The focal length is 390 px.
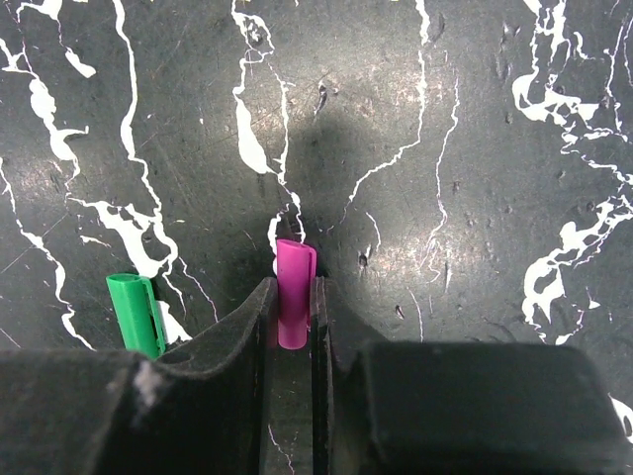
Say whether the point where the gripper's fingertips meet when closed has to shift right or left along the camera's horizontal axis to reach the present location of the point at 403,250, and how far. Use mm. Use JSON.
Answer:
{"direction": "right", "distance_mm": 41}

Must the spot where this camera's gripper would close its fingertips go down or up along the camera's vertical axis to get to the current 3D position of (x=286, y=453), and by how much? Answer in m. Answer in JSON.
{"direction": "down", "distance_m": 0.078}

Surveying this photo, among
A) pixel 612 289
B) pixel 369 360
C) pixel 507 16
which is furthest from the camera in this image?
pixel 612 289

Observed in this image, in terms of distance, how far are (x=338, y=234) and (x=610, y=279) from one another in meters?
0.11

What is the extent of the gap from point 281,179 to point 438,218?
0.198ft

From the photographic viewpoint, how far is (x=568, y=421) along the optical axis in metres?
0.03

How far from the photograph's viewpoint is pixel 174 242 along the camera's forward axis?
5.86 inches

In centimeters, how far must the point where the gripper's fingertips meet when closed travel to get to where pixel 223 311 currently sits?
3.2

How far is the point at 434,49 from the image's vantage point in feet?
0.43

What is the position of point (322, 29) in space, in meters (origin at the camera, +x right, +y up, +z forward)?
(0.002, 0.071, 0.130)

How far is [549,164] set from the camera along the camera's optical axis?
0.461ft

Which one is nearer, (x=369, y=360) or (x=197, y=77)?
(x=369, y=360)

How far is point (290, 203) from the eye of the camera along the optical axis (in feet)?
0.47

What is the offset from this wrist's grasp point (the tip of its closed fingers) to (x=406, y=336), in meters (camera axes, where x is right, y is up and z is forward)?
(0.044, -0.022, 0.008)

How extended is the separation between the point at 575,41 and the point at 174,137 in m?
0.14

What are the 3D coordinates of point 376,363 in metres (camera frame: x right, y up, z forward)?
(0.005, -0.011, 0.035)

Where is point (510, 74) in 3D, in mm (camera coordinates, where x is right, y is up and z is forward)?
(67, 58, 133)

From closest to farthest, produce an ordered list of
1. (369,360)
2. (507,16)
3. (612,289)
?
(369,360) < (507,16) < (612,289)

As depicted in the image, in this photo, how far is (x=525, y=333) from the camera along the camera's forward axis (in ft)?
0.51

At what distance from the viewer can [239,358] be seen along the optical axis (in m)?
0.07

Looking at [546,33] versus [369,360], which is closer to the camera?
[369,360]

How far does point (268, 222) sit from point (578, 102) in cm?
11.8

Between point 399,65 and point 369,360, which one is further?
point 399,65

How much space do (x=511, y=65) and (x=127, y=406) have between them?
150 mm

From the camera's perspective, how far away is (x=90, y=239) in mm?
149

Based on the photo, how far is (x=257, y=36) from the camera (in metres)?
0.13
